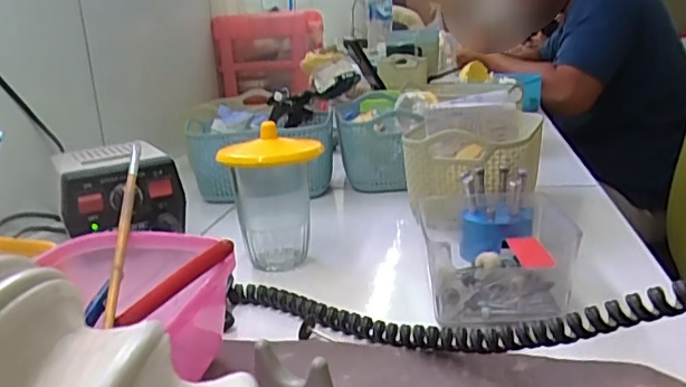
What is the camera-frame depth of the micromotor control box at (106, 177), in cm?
58.3
